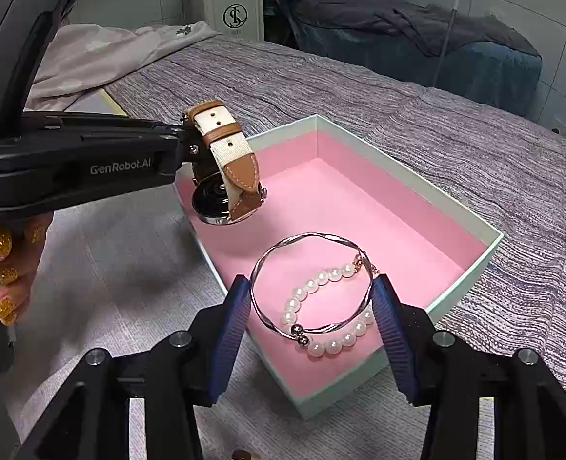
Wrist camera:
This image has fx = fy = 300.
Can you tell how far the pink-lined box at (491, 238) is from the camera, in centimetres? 15.5 centimetres
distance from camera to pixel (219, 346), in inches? 3.1 inches
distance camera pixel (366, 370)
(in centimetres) 12.4 centimetres
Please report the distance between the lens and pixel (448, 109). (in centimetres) 36.1 centimetres
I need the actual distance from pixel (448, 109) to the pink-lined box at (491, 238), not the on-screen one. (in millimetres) 294 millimetres
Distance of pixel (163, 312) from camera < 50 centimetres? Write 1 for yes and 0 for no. 1
